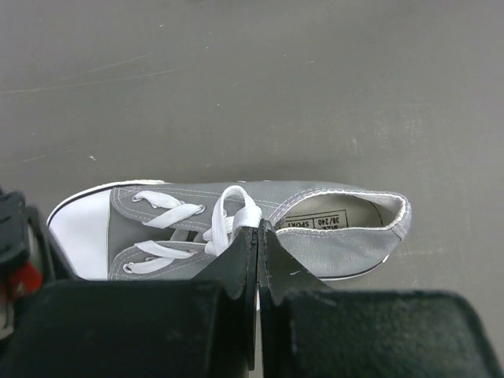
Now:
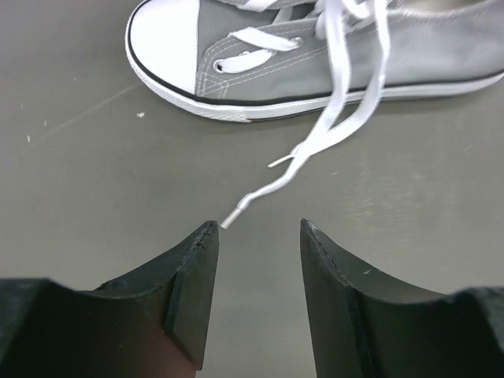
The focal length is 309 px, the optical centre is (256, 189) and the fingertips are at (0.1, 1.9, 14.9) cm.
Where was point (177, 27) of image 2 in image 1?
[89, 235]
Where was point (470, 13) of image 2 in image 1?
[333, 234]
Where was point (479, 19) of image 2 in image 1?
[341, 239]
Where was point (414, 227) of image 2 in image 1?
out of view
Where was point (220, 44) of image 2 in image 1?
[127, 252]
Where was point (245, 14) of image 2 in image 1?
[149, 229]
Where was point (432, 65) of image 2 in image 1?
[313, 266]
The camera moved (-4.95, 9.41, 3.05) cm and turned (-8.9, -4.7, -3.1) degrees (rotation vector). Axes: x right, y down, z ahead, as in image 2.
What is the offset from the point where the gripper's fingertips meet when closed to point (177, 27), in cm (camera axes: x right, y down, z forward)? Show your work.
Same point in image 1: (89, 235)
Lens distortion: small
Without the rotation = (89, 235) rotated by (8.9, 4.7, 3.1) degrees = (121, 178)
Parallax in y = 178 − 27 = 151 px
Pixels from centre = 178 − 189 = -11 px
Depth = (focal length × move down − pixels from centre × move ahead) / parallax = (309 × 9.41 − (-11) × 3.05) / 151 = (2907.69 − (-33.55)) / 151 = 2941.24 / 151 = 19.5 cm
Right of the camera ≈ -5.0 cm
Down from the camera ≈ -10.4 cm
From the fingertips = (right, down, depth) − fingertips = (-5.0, -10.4, 19.5) − (0.1, 1.9, 14.9) = (-5.1, -12.3, 4.6) cm
Between the fingers? no
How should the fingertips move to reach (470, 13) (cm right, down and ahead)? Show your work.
Same point in image 1: (333, 234)
Lens distortion: small
Without the rotation = (333, 234) rotated by (8.9, 4.7, 3.1) degrees = (358, 191)
Parallax in y = 191 − 13 = 178 px
Pixels from centre = 191 − 189 = 2 px
Depth = (focal length × move down − pixels from centre × move ahead) / parallax = (309 × 9.41 − 2 × 3.05) / 178 = (2907.69 − 6.1) / 178 = 2901.59 / 178 = 16.3 cm
Right of the camera ≈ 11.5 cm
Down from the camera ≈ -9.4 cm
From the fingertips = (right, down, depth) − fingertips = (11.5, -9.4, 16.3) − (0.1, 1.9, 14.9) = (11.4, -11.3, 1.4) cm
Between the fingers? no
